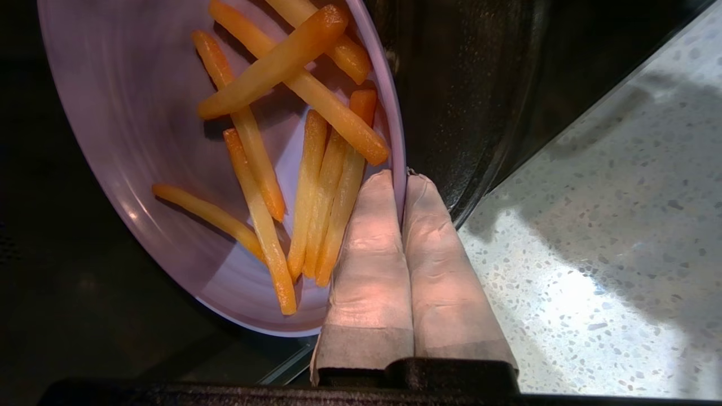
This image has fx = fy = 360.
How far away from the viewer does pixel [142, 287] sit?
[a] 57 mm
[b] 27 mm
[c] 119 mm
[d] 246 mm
[d] 246 mm
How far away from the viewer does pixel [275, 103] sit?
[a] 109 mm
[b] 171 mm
[b] 171 mm
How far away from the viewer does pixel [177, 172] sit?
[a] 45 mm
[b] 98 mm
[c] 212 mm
[c] 212 mm
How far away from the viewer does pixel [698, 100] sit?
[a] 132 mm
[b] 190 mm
[a] 132 mm
